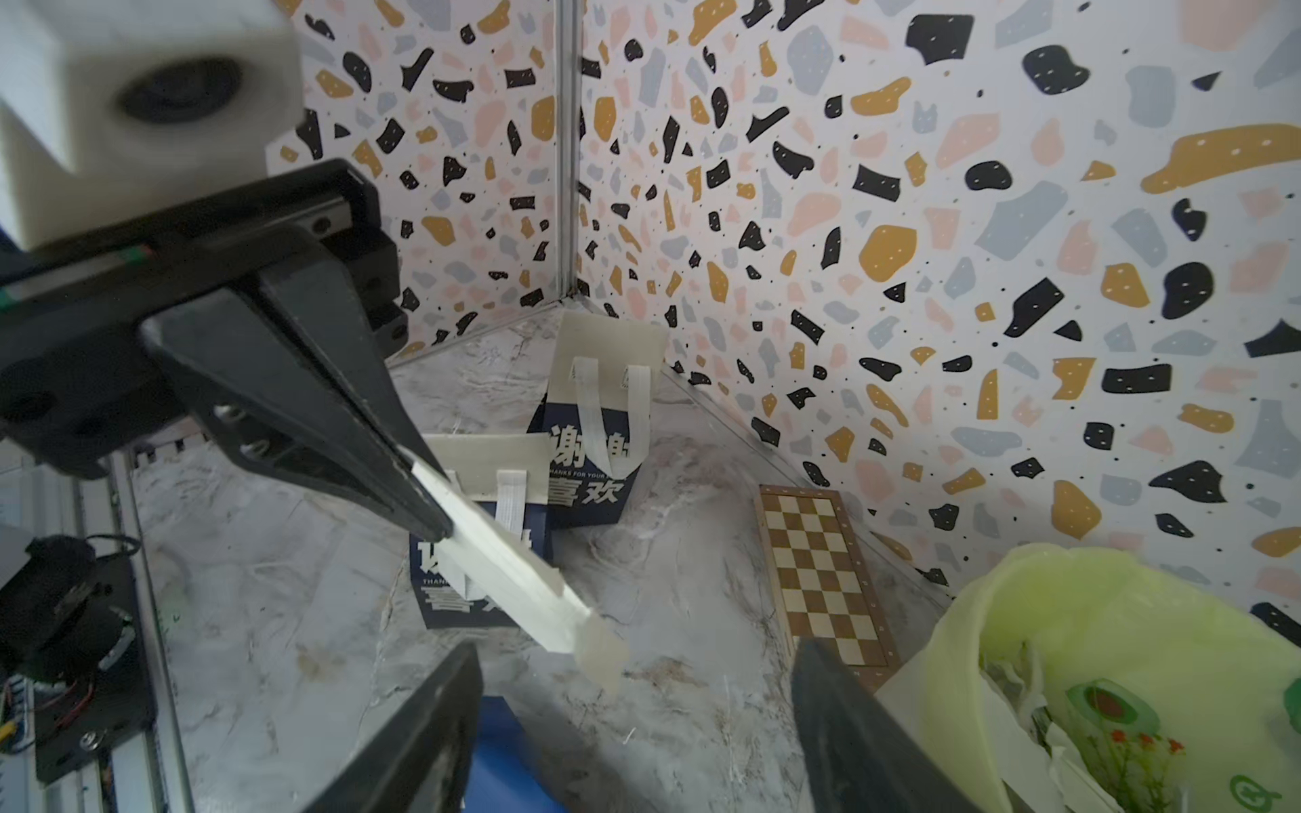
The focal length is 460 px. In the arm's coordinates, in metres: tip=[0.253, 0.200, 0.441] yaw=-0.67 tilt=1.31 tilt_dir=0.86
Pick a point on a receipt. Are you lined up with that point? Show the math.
Receipt: at (515, 570)
Spot straight below the gripper: below the picture
Error right in the picture ≈ -0.032 m
Error up in the picture ≈ 0.024 m
Picture right, in the arm's axes = (cos(yaw), sin(yaw)) = (cos(-0.67), sin(-0.67)) = (0.784, -0.621)
Picture up, in the arm's axes = (-sin(yaw), cos(yaw)) = (0.621, 0.784)
Move = error right · picture right + error up · picture up = -0.032 · (0.784, -0.621) + 0.024 · (0.621, 0.784) = (-0.010, 0.039) m
Goal = tip + move = (0.253, 0.200) + (-0.010, 0.039) = (0.243, 0.239) m
Distance to move = √((-0.010)² + 0.039²) = 0.040 m
Lined up (within 0.02 m)? 0.040 ≥ 0.02, so no
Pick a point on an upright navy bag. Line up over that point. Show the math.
Upright navy bag: at (597, 450)
Spot straight below the gripper: below the picture
Error right in the picture ≈ -0.011 m
Error up in the picture ≈ 0.312 m
Picture right, in the arm's axes = (cos(yaw), sin(yaw)) = (cos(-0.67), sin(-0.67)) = (0.784, -0.621)
Picture up, in the arm's axes = (-sin(yaw), cos(yaw)) = (0.621, 0.784)
Move = error right · picture right + error up · picture up = -0.011 · (0.784, -0.621) + 0.312 · (0.621, 0.784) = (0.185, 0.251) m
Goal = tip + move = (0.253, 0.200) + (0.185, 0.251) = (0.438, 0.451) m
Distance to move = √(0.185² + 0.251²) = 0.312 m
Lined up before moving (within 0.02 m)? 0.312 ≥ 0.02, so no
